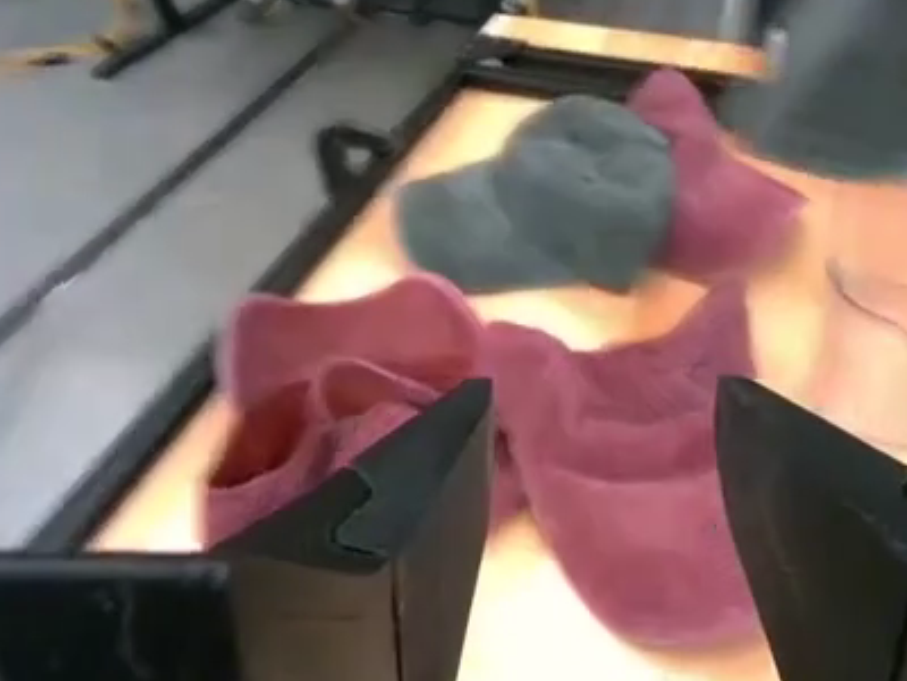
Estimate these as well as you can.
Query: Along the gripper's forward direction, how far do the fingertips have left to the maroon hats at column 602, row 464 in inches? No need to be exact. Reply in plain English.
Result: Approximately 9 inches.
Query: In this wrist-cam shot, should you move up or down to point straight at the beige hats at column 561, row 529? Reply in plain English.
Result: I can't find the beige hats in this picture.
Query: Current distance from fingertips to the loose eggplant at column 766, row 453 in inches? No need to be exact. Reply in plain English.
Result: I don't see a loose eggplant.
